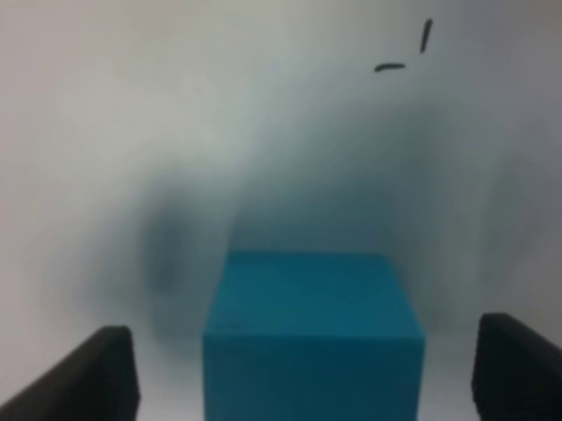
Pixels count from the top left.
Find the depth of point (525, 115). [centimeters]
12.7
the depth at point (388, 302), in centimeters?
11.2
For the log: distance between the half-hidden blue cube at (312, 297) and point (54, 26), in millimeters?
83
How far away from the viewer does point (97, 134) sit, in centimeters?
12.8
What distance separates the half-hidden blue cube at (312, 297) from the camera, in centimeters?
11.2
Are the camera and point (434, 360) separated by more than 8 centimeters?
yes
